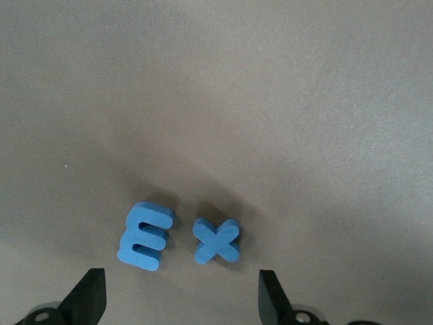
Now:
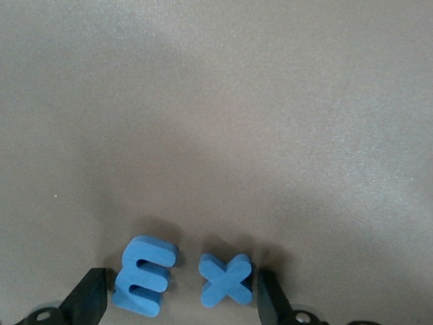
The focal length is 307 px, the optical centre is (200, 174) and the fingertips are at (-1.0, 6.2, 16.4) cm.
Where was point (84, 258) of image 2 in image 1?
[91, 221]
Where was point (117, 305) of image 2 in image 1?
[122, 260]
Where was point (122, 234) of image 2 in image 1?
[126, 200]
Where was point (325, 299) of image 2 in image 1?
[303, 259]
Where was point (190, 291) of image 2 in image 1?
[185, 250]
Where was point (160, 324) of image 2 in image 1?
[159, 277]
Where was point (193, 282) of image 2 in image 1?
[188, 242]
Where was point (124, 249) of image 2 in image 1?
[127, 213]
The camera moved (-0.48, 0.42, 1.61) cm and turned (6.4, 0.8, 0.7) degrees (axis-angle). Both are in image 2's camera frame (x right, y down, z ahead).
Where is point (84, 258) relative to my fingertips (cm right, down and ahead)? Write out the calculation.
Match in image 1: (91, 221)
Lens distortion: small
With the camera's turn undone = (91, 221) rotated by (-6.4, -0.8, -0.7) degrees = (84, 259)
Shift in y = 259 - 258 = 1 px, too small to triangulate
Estimated depth ≈ 14.8 cm
Right of the camera = (x - centre x) * depth / focal length = (84 - 200) * 14.8 / 307 = -5.6 cm
Down from the camera = (y - centre y) * depth / focal length = (258 - 174) * 14.8 / 307 = 4.0 cm
Offset = (right, down, depth) - fingertips = (-5.6, 4.0, 14.8) - (-1.0, 6.2, 16.4) = (-4.6, -2.2, -1.6) cm
Between the fingers? no
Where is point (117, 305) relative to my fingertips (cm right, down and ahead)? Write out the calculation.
Match in image 1: (122, 260)
Lens distortion: small
With the camera's turn undone = (122, 260) rotated by (-6.4, -0.8, -0.7) degrees = (116, 300)
Shift in y = 300 - 305 = -5 px, too small to triangulate
Estimated depth ≈ 14.5 cm
Right of the camera = (x - centre x) * depth / focal length = (117 - 200) * 14.5 / 307 = -3.9 cm
Down from the camera = (y - centre y) * depth / focal length = (305 - 174) * 14.5 / 307 = 6.2 cm
Offset = (right, down, depth) - fingertips = (-3.9, 6.2, 14.5) - (-1.0, 6.2, 16.4) = (-2.9, 0.0, -1.9) cm
Between the fingers? maybe
